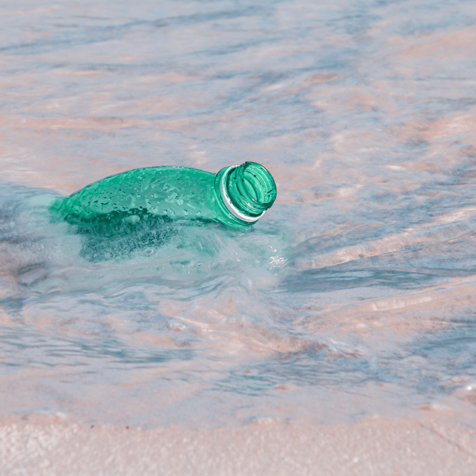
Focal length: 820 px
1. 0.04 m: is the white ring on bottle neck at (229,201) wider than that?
no
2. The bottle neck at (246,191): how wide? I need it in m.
0.030
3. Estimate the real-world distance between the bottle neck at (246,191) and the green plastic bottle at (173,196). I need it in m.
0.044
